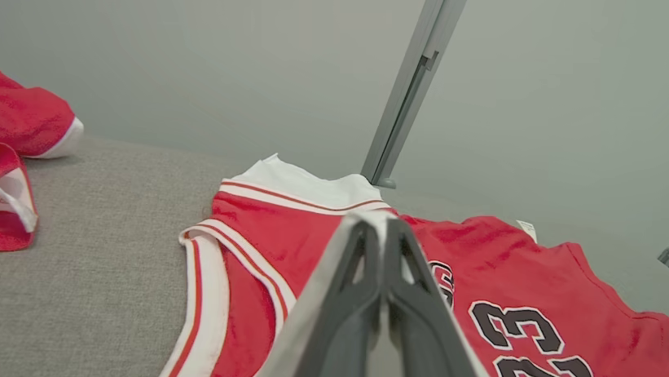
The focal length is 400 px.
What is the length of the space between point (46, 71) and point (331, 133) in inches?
16.74

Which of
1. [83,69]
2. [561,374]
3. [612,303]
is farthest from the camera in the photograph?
[83,69]

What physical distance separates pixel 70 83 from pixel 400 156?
549 millimetres

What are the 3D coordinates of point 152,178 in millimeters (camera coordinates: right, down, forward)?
(-148, -8, 356)

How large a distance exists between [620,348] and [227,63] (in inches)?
24.26

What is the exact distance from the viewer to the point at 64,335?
0.701 feet

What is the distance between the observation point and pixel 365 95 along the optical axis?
2.329 feet

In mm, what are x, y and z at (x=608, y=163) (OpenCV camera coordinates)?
(641, -57, 871)

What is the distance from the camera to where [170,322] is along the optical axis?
0.235 meters

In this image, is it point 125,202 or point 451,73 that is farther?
point 451,73

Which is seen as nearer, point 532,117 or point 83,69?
point 83,69

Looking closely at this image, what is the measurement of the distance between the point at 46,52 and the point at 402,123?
0.555m

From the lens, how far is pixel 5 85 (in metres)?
0.317

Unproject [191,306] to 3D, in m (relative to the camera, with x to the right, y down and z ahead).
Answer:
(-0.080, 0.067, 0.244)

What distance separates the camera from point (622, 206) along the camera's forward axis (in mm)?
949

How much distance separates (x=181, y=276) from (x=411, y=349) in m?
0.223

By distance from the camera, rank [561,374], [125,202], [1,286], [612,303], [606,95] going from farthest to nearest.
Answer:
[606,95]
[612,303]
[125,202]
[561,374]
[1,286]

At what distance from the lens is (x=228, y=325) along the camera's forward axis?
239 mm

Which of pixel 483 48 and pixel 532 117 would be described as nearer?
pixel 483 48

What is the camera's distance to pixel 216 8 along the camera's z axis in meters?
0.602

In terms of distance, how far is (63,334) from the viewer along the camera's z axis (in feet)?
0.701

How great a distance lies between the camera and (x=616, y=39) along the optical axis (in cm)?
70.9

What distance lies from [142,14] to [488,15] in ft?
1.775
